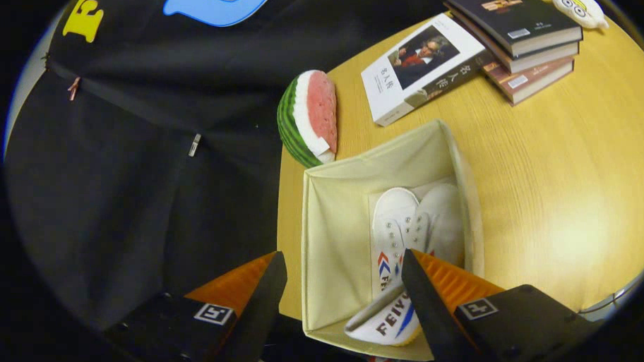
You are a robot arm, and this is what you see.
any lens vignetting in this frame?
Yes, the corners go dark in a rounded fisheye-style border.
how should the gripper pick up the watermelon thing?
It looks soft, so pinch it gently across its narrower side and lift straight up.
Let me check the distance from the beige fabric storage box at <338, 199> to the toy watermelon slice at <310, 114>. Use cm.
24.0 cm
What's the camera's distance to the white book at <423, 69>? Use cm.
35.1 cm
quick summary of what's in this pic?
A two-fingered gripper is over an open beige fabric bin holding white sneakers on a wooden table, with a watermelon slice plush and some books nearby.
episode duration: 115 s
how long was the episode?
115 s
